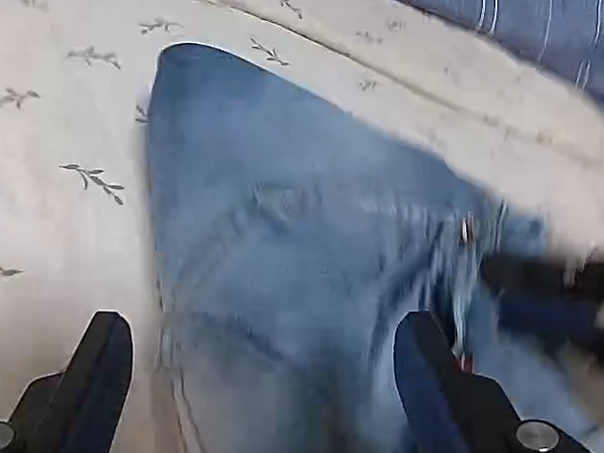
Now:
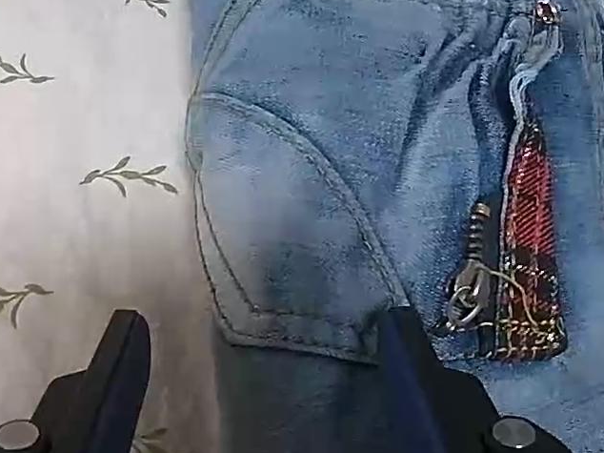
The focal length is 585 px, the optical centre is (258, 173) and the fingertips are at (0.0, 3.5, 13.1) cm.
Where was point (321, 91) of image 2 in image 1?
[296, 313]
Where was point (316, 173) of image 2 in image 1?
[295, 392]
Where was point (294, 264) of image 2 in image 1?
out of view
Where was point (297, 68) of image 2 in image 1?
[274, 292]
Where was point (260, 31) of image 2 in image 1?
[240, 258]
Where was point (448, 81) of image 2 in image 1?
[402, 294]
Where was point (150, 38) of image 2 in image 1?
[110, 231]
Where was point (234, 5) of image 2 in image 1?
[215, 230]
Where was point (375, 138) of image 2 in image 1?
[345, 354]
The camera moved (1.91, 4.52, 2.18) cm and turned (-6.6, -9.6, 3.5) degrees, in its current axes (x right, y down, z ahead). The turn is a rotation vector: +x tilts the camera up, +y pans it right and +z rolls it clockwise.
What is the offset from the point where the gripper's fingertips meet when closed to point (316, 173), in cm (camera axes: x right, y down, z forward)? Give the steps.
Match in image 1: (295, 392)
Lens distortion: too large to triangulate
Depth ≈ 12.9 cm
Right of the camera = (x − centre x) × depth / focal length = (316 − 258) × 12.9 / 585 = 1.3 cm
Down from the camera = (y − centre y) × depth / focal length = (173 − 173) × 12.9 / 585 = 0.0 cm
From the fingertips = (right, down, depth) − fingertips = (1.3, 0.0, 12.9) − (0.0, 3.5, 13.1) = (1.3, -3.5, -0.2) cm
Is that point where the fingertips would close? no
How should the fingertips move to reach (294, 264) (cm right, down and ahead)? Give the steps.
Match in image 1: out of view, so can't triangulate
Depth ≈ 12.2 cm
Right of the camera = (x − centre x) × depth / focal length = (294 − 258) × 12.2 / 585 = 0.8 cm
Down from the camera = (y − centre y) × depth / focal length = (264 − 173) × 12.2 / 585 = 1.9 cm
From the fingertips = (right, down, depth) − fingertips = (0.8, 1.9, 12.2) − (0.0, 3.5, 13.1) = (0.8, -1.6, -0.9) cm
Is that point where the fingertips would close? maybe
